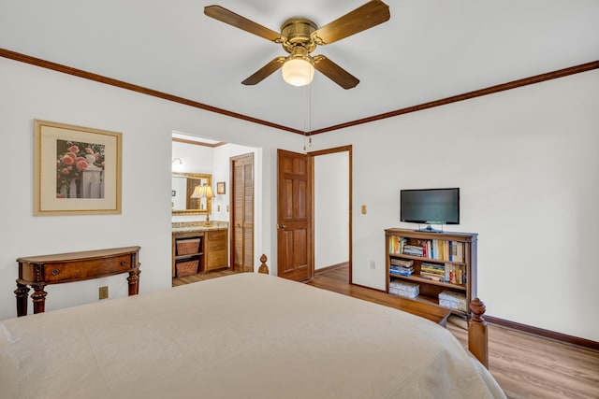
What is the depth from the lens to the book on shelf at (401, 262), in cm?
348.7
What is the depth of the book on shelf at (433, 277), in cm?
321.9
